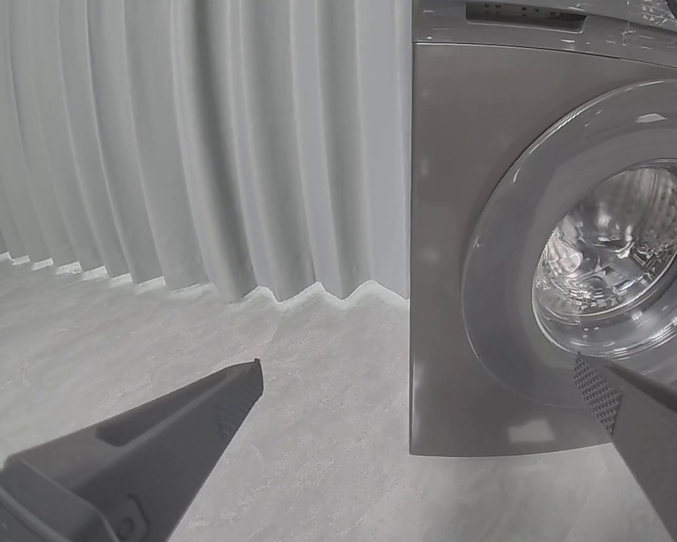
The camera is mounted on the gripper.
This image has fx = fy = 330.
Give me the range from the camera to the curtain at (180, 26). In cm, please. No need to be exact. Answer in JSON. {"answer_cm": 71}
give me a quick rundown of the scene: A grey front-loading machine with a round door stands on the right, on a pale floor. Light pleated fabric hangs to its left, down to about floor level. Two dark gripper fingers reach in from the bottom corners.
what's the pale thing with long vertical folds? It's a curtain.
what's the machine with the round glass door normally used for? Washing clothes.
From the camera, how far is the spot at (361, 101)? In cm, please. No need to be exact. Answer in JSON. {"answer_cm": 79}
